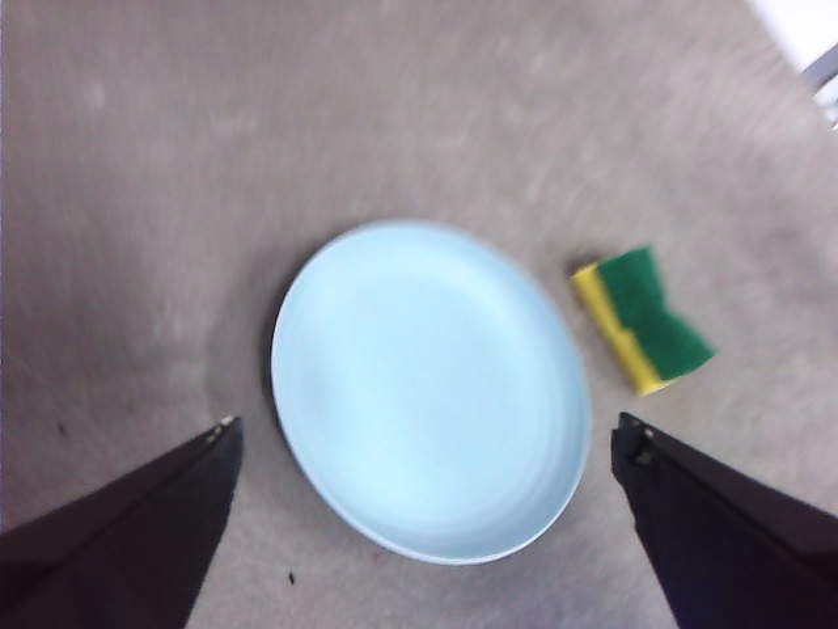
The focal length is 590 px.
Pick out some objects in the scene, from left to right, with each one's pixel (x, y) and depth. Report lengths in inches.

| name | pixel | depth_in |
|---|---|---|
| light blue plate | [426, 387] | 14.1 |
| green and yellow sponge | [625, 295] | 17.3 |

